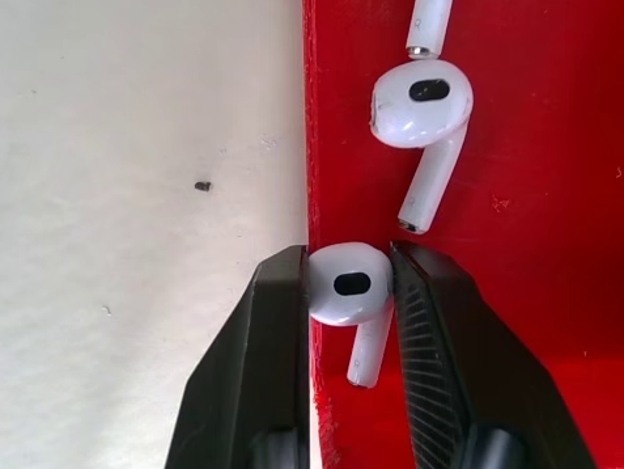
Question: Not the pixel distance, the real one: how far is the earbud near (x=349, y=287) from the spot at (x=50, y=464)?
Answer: My estimate is 0.092 metres.

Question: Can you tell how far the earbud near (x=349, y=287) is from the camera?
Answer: Its depth is about 0.096 metres.

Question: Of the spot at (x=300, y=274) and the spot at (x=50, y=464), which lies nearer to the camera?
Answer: Pretty sure it's the spot at (x=300, y=274).

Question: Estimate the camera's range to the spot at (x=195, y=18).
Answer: The depth is 0.105 metres.

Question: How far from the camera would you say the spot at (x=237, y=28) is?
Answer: Depth: 0.105 metres.

